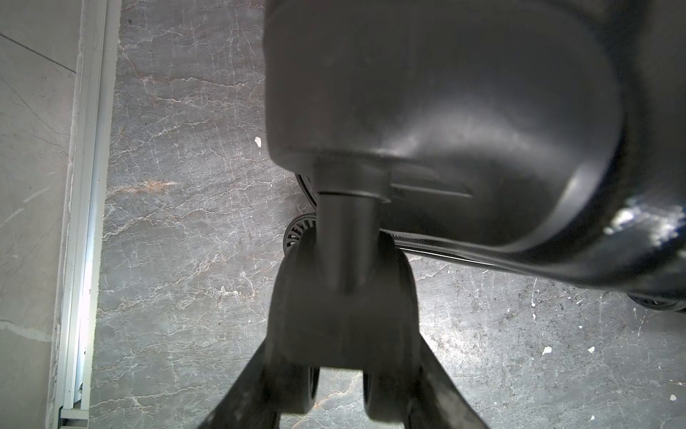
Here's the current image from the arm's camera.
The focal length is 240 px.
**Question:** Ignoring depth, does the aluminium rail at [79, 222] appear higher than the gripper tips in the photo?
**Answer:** yes

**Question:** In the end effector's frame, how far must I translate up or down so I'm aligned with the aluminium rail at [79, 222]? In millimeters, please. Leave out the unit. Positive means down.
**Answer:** 44

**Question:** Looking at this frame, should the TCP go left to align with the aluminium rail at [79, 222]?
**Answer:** yes

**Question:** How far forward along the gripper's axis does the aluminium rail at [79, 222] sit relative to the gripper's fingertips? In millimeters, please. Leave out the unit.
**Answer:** 164

